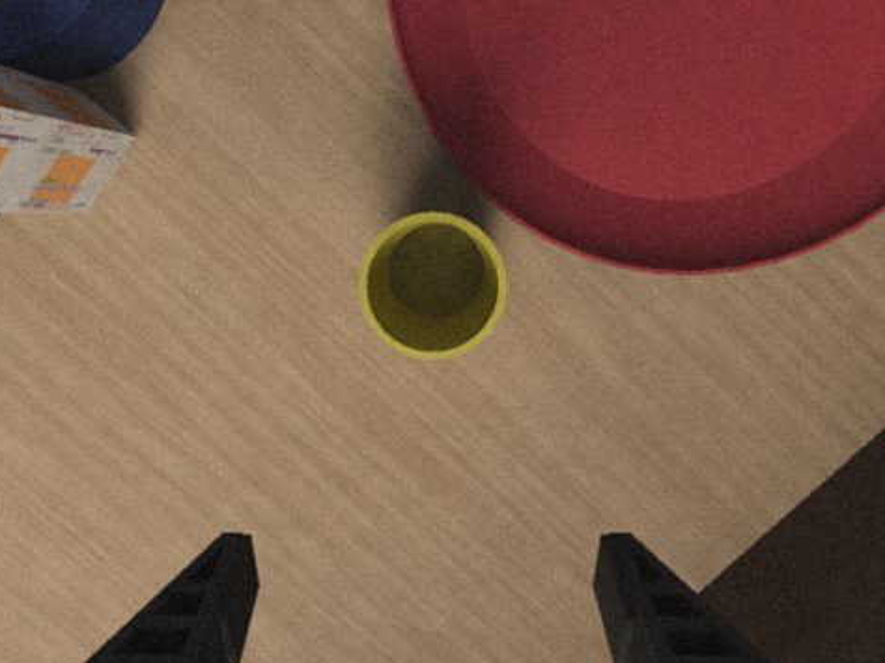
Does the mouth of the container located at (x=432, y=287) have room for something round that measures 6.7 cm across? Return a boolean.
false
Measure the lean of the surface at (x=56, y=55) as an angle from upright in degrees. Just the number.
0
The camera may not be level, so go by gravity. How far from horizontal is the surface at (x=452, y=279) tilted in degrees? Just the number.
0
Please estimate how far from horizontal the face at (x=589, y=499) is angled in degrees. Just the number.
0
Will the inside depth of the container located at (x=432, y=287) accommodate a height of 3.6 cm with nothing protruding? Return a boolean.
true
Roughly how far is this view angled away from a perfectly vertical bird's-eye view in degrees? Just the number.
10
